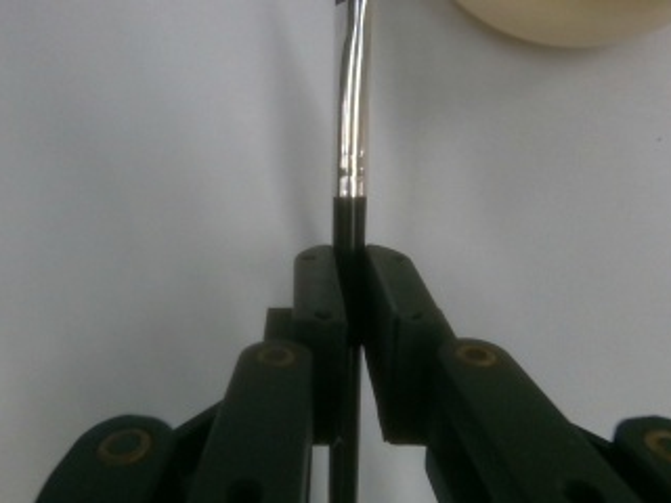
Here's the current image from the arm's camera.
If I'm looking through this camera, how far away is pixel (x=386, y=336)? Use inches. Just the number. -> 2.9
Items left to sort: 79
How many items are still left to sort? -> There are 79 items left to sort.
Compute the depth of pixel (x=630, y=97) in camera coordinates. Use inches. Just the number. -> 5.8
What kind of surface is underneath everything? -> It's a plain, smooth surface that looks white or light grey.
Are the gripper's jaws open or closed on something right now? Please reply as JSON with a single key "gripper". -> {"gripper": "closed"}
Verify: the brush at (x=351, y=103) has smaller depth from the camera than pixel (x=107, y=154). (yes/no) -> yes
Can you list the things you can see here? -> I can see a thin brush with a black handle and a silver metal ferrule, part of a rounded cream-coloured object, and the dark gripper fingers.
